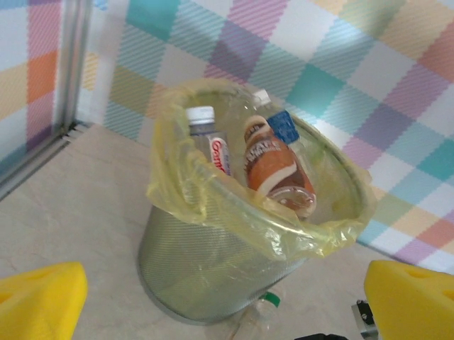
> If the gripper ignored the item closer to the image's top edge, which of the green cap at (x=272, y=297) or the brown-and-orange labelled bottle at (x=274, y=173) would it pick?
the green cap
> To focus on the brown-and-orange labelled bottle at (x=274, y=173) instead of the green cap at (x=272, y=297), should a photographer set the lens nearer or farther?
nearer
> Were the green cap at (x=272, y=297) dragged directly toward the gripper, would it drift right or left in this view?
left
